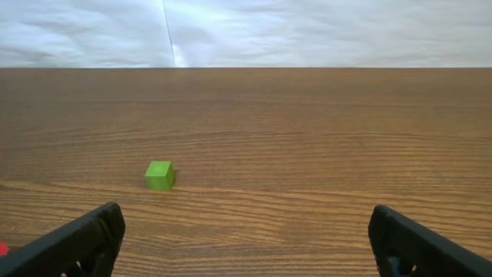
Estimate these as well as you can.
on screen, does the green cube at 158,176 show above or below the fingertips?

Above.

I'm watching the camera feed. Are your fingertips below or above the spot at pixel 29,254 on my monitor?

Above.

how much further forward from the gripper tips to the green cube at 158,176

About 18.1 cm.

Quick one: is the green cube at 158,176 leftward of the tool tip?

yes

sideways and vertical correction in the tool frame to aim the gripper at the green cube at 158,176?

11.1 cm to the left, 11.4 cm down.

